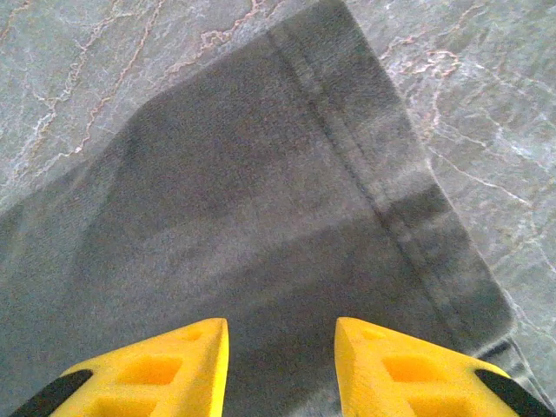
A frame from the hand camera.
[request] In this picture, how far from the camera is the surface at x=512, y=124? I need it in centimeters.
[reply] around 11.9 cm
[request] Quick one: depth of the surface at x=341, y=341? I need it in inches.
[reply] around 3.4 in
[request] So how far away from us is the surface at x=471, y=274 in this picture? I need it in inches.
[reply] around 5.0 in
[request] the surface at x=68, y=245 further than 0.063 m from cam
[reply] yep
